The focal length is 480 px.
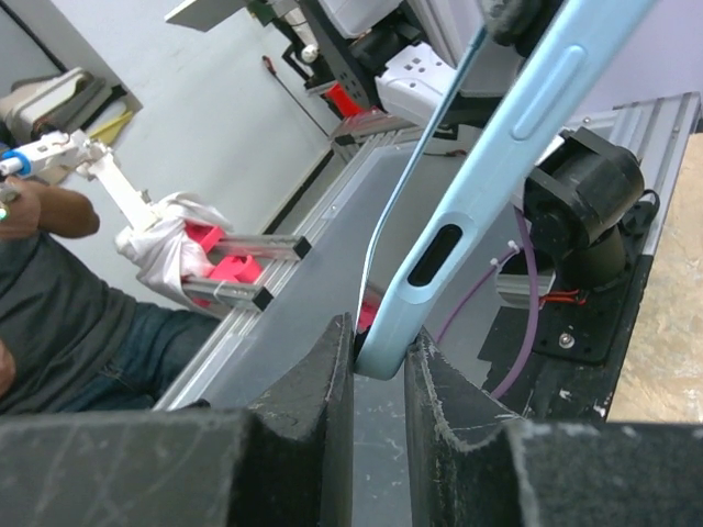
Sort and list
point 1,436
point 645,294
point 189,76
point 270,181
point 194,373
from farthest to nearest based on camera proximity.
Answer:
point 270,181, point 189,76, point 194,373, point 645,294, point 1,436

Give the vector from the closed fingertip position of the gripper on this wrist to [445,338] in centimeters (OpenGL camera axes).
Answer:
(9.0, -5.1, -35.0)

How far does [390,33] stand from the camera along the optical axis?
0.482 metres

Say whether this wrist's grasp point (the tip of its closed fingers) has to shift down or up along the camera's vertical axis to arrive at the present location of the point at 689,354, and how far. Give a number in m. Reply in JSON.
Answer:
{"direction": "down", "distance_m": 0.044}

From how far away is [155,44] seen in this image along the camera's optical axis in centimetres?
239.1

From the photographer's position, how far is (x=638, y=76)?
0.577m

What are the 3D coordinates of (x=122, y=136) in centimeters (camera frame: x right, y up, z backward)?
(-107.2, 59.6, -232.2)

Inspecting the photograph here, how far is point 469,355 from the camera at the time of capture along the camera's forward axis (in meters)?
0.467

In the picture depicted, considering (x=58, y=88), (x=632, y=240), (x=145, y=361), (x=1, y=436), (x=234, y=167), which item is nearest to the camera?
(x=1, y=436)

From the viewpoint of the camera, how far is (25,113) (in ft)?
6.840

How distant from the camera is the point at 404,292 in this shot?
11.2 cm

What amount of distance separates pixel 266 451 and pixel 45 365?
1.045m

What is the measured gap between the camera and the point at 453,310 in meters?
0.518

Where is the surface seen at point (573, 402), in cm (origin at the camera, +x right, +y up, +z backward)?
(18.4, -11.5, -37.9)

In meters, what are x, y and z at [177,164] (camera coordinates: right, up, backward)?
(-0.887, 0.509, -2.515)

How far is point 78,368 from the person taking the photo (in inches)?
36.35

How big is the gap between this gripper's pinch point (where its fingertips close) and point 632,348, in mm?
332

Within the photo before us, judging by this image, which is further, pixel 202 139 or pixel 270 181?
pixel 270 181

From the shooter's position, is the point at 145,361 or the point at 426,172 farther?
the point at 145,361

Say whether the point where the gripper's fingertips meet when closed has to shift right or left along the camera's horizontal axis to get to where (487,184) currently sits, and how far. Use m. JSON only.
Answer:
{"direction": "right", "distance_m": 0.019}

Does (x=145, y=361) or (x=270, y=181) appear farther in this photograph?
(x=270, y=181)

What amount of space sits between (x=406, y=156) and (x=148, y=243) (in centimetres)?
49.7

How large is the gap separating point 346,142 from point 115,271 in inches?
58.98

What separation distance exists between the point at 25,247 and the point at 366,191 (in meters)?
0.683

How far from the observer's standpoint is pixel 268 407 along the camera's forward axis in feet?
0.263

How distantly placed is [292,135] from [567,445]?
3.112 metres

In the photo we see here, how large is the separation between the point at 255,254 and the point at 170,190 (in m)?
1.830
